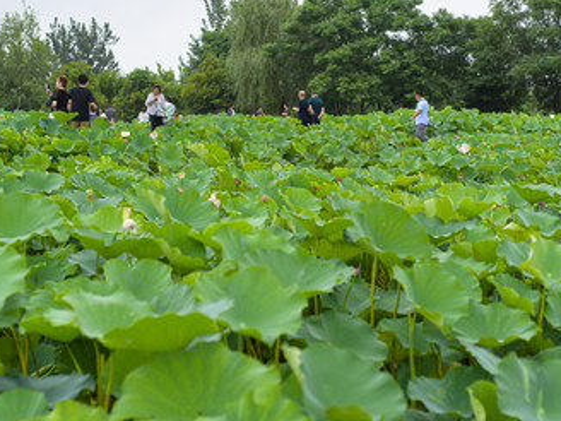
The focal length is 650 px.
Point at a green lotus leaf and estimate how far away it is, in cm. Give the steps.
Location: (192, 384)
Edge pixels: (115, 404), (274, 372)
Span in pixels = sqrt((274 - 115)^2 + (404 - 372)^2) = 162 px
Physical span ≈ 47.6 cm
Distance = focal length * physical span / span in pixels = 650 * 47.6 / 162 = 191.0 cm
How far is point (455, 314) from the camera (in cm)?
218.6
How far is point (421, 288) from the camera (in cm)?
223.7
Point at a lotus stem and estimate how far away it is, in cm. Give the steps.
Location: (373, 286)
Edge pixels: (372, 326), (375, 255)
Span in pixels = sqrt((375 - 372)^2 + (326 - 255)^2) = 71 px
Physical span ≈ 26.3 cm
Distance = focal length * physical span / span in pixels = 650 * 26.3 / 71 = 240.8 cm
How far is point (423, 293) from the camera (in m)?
2.23
